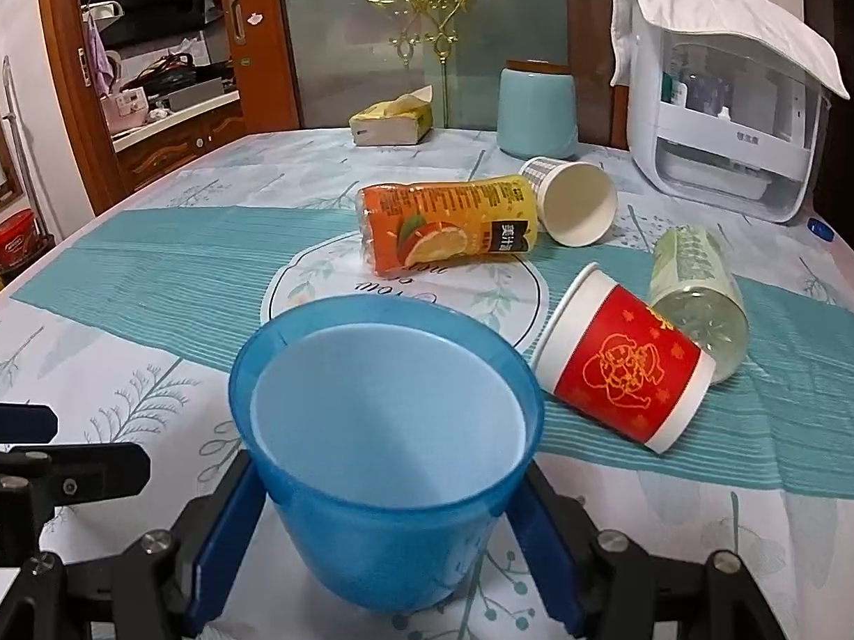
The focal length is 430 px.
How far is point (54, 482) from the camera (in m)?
0.09
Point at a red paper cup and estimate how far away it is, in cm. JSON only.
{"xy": [607, 356], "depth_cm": 16.0}
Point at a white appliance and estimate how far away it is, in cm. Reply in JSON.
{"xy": [703, 145], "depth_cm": 33.6}
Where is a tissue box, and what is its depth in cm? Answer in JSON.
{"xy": [402, 120], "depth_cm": 55.5}
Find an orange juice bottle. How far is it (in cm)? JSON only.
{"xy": [429, 221], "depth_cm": 27.6}
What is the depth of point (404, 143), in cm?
57.8
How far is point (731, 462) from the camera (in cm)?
15.9
